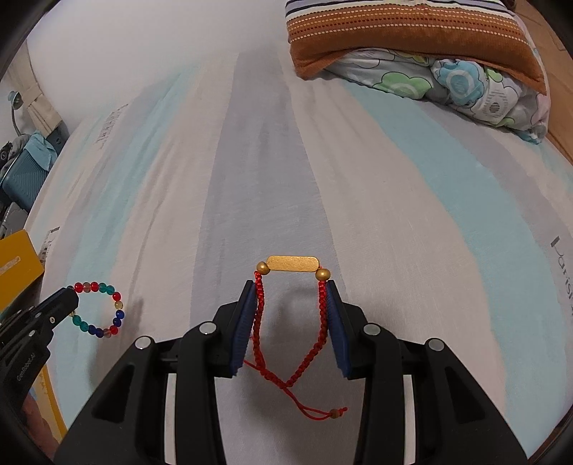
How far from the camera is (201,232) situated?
243 mm

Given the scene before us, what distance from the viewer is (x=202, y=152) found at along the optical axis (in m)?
0.343

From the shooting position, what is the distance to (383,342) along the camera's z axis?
0.065 meters

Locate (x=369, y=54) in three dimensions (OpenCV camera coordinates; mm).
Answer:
(177, -416, 362)

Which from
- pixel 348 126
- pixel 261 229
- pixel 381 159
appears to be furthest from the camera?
pixel 348 126

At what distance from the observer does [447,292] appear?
0.168 m

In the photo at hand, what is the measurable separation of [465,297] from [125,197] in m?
0.511

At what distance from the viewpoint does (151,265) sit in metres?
0.226

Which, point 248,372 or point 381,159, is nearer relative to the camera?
point 248,372

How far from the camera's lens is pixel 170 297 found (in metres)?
0.199

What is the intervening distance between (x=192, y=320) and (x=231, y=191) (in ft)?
0.543

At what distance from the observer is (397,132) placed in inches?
12.55

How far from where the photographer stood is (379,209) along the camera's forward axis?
23.1cm

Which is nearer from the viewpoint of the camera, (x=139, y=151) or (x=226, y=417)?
(x=226, y=417)

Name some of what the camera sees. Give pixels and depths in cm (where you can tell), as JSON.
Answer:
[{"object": "bead bracelet", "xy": [99, 309]}, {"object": "gold bar", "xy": [293, 264], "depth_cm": 12.4}, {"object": "red cord bracelet", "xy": [324, 311]}]

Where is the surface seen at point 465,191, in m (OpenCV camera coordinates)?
(0.238, -0.058, 0.231)

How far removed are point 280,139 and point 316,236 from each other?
0.193 m

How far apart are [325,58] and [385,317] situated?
56.1 cm
